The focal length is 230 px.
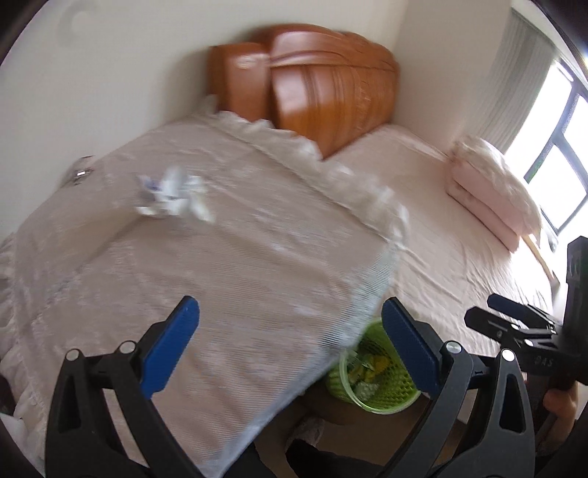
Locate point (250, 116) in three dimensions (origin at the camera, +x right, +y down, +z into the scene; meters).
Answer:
(-0.106, -0.329, 0.538)

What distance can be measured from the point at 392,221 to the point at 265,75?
49.4 centimetres

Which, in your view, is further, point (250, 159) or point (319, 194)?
point (250, 159)

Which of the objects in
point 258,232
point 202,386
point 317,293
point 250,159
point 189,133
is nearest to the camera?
point 202,386

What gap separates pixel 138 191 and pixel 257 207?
21.0 cm

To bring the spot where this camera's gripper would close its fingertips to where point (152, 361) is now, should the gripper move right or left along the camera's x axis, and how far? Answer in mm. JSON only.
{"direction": "left", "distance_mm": 50}

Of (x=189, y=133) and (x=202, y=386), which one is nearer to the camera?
(x=202, y=386)

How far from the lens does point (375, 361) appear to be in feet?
2.030

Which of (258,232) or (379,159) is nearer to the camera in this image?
(258,232)

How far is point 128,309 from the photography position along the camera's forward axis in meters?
0.207

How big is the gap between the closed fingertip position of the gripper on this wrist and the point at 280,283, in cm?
13.2

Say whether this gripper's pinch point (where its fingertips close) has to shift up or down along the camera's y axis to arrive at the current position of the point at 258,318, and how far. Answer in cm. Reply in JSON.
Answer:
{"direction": "down", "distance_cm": 5.0}

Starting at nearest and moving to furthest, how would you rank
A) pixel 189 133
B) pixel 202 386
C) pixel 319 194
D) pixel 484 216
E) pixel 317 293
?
pixel 202 386 → pixel 317 293 → pixel 319 194 → pixel 189 133 → pixel 484 216

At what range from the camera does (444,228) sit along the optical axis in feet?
2.789

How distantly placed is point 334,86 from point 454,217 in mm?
833

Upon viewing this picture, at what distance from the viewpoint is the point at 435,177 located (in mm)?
1098

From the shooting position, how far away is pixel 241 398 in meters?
0.178

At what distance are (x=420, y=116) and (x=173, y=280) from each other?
183.8cm

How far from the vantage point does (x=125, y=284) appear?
8.76 inches

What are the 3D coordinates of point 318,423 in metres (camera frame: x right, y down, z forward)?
(0.120, 0.795, 0.731)

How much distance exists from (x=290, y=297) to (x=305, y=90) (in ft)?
2.126

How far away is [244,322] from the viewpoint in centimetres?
22.7

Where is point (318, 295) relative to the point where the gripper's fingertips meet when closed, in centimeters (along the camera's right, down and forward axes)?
(3.3, 3.1, 12.7)

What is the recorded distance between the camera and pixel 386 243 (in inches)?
12.65

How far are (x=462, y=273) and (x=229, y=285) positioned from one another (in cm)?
90.0

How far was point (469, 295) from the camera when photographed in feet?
2.157

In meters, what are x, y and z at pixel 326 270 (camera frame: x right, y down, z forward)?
(0.046, 0.038, 0.279)
